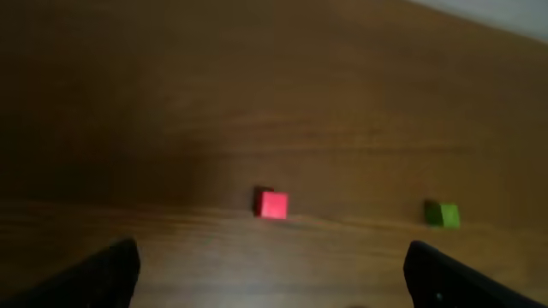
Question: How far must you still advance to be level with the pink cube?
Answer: 0.164 m.

